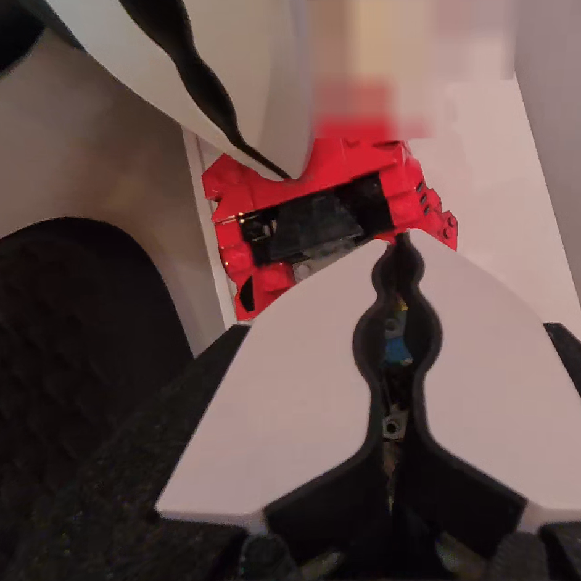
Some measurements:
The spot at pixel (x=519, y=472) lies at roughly 2.5 in from the camera.
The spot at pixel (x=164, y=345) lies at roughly 8.0 in from the camera.
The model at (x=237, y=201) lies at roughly 6.5 in from the camera.
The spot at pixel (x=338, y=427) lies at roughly 3.0 in from the camera.
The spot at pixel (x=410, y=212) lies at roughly 5.7 in from the camera.
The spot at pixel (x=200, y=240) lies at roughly 8.3 in from the camera.
